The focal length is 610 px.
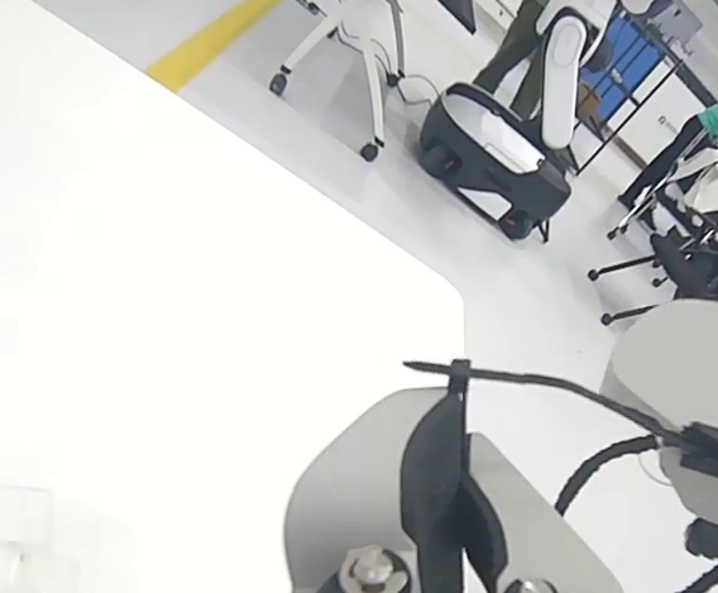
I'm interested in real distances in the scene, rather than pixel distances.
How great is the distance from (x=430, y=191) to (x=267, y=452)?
8.227 feet

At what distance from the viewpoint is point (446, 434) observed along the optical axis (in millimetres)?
108

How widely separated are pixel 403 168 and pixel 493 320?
843mm

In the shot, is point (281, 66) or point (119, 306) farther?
point (281, 66)

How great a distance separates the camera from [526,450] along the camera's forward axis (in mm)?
1897

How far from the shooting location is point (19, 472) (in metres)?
0.301

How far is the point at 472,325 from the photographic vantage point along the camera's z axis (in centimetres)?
224.6

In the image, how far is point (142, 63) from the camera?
2.193 metres

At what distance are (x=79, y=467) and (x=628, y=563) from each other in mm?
1908

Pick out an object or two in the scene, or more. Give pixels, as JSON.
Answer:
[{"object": "thin black zip tie", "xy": [566, 388]}]

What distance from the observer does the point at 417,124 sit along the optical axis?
3.204m

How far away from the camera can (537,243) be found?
3.130m

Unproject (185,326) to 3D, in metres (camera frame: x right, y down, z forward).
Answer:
(-0.117, 0.022, 0.434)

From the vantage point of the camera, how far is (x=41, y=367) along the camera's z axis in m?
0.351

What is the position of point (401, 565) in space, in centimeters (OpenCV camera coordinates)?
(0.6, 3.9, 8.4)

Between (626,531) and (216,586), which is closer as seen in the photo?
(216,586)

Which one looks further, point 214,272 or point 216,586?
point 214,272

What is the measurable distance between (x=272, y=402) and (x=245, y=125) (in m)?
2.003
